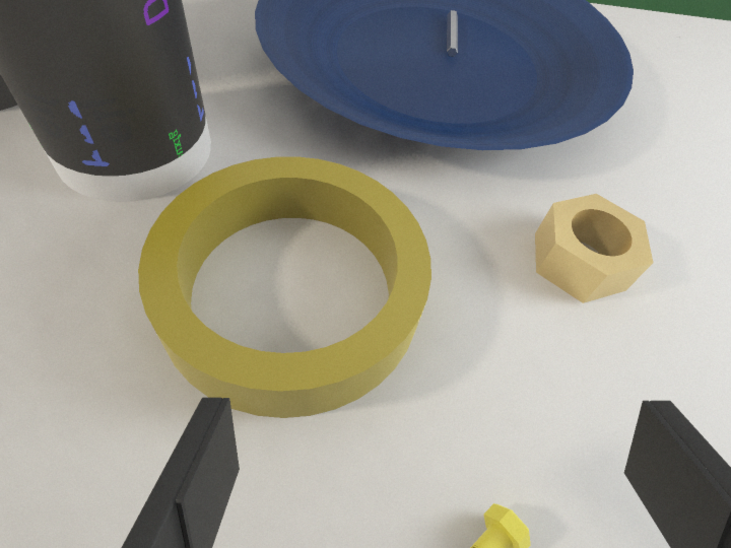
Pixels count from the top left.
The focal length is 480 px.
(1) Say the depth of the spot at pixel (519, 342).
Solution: ~186 mm
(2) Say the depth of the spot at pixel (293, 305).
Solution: ~186 mm
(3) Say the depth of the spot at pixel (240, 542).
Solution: ~139 mm
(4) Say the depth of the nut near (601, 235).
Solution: ~211 mm
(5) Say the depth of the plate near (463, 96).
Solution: ~267 mm
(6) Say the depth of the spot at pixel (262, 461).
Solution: ~152 mm
